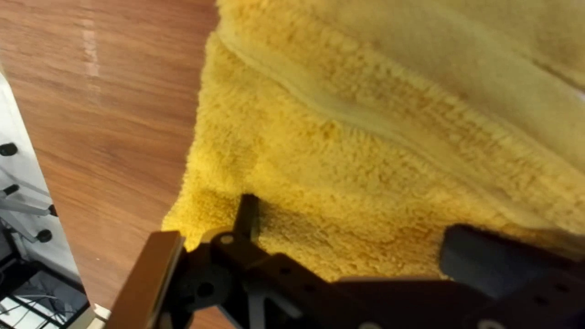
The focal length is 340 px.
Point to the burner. This image doesn't seem to have a burner in it.
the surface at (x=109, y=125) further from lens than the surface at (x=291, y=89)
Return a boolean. True
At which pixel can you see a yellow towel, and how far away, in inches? (x=365, y=151), 5.0 inches
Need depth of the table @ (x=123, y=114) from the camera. 7.5 inches
